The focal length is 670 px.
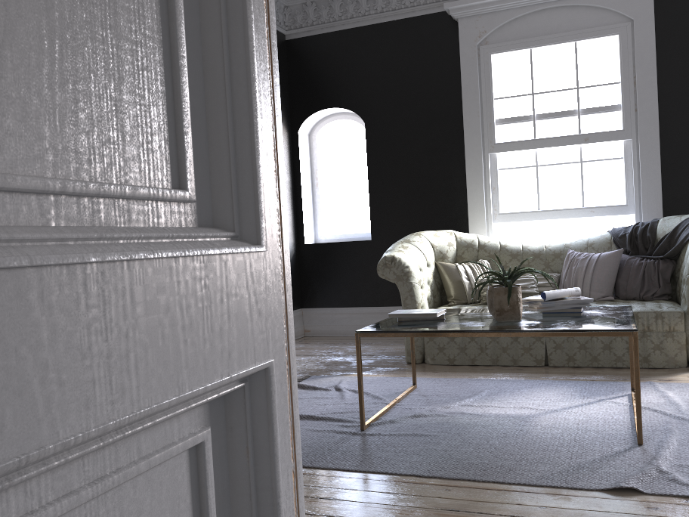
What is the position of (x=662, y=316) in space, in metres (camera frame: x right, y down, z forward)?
(2.37, 0.43, 4.96)

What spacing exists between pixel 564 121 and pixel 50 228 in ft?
21.8

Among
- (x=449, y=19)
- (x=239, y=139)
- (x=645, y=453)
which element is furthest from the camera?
(x=449, y=19)

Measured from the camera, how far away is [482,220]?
6.94 meters

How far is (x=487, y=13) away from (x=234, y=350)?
671 centimetres

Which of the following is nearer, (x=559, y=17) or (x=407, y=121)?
(x=559, y=17)

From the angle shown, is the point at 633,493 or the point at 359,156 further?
the point at 359,156

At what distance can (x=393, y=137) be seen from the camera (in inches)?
291

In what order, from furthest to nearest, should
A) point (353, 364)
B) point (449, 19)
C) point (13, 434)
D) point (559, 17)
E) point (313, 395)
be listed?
point (449, 19) > point (559, 17) > point (353, 364) > point (313, 395) > point (13, 434)

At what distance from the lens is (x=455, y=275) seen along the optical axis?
608cm

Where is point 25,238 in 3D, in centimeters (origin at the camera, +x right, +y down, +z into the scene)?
(-28, -2, 59)

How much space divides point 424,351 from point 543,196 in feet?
7.38

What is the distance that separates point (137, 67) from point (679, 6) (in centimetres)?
684

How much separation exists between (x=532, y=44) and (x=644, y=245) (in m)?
2.33

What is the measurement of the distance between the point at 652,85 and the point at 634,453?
172 inches

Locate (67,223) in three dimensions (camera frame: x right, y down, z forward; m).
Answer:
(-0.28, -0.03, 0.67)

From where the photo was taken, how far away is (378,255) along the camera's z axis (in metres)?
7.52

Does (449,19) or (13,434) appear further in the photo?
(449,19)

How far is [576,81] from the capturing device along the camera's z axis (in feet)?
21.6

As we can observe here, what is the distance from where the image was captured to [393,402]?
424 cm

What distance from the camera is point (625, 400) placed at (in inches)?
160

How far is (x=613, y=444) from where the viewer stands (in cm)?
323

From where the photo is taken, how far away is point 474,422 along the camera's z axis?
3.77 m
